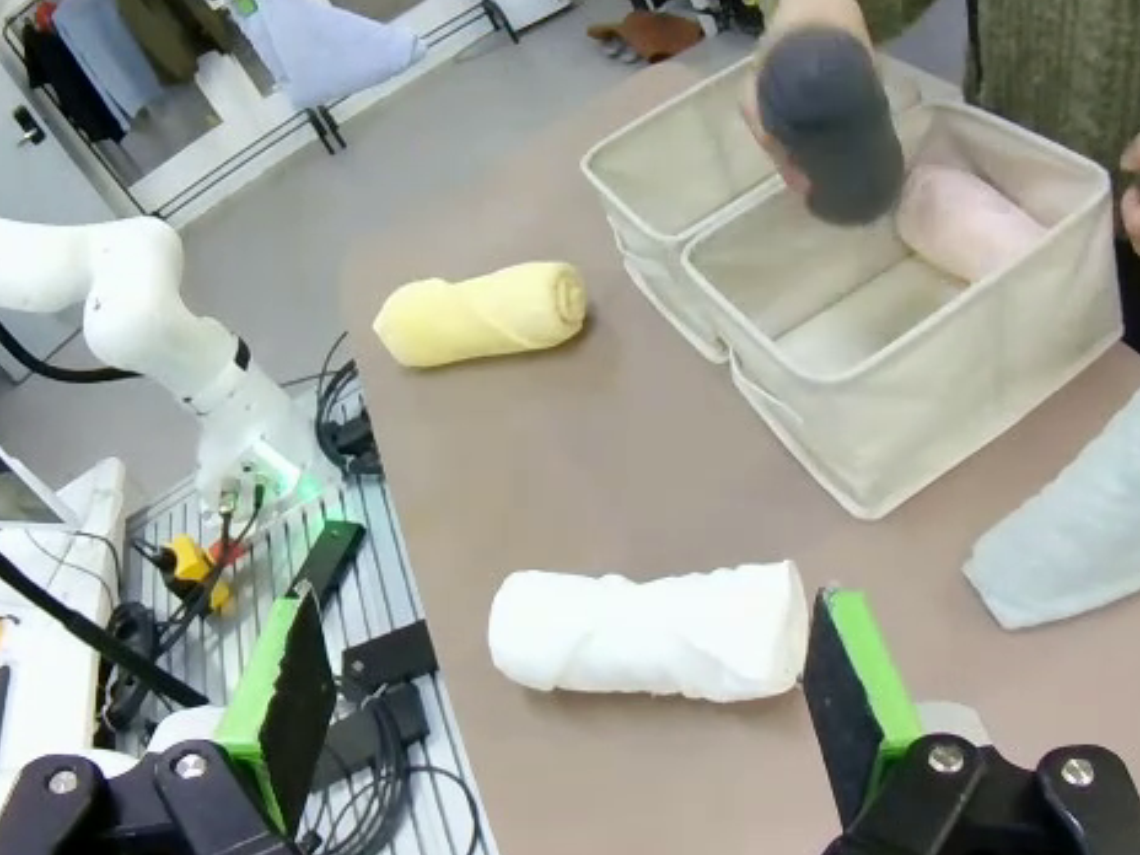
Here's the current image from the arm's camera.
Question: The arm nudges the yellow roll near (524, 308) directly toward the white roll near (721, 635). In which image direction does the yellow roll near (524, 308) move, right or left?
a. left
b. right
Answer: b. right

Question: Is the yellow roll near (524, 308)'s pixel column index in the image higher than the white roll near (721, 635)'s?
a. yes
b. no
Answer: b. no

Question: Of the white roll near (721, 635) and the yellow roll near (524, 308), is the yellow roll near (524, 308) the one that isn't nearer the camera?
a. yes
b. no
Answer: a. yes

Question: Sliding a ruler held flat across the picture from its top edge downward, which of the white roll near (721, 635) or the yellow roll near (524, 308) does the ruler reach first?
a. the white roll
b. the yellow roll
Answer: b. the yellow roll

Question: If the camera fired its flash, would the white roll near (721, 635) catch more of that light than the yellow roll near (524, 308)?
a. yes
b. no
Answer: a. yes

